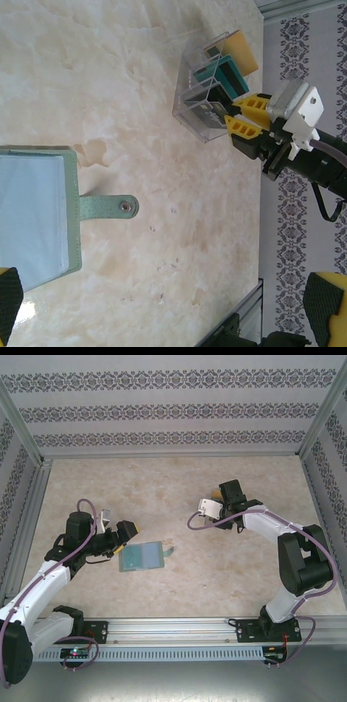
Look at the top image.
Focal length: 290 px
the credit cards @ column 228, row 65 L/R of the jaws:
right
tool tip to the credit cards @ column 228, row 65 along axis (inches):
13.7
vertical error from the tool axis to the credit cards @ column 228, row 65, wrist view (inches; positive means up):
1.5
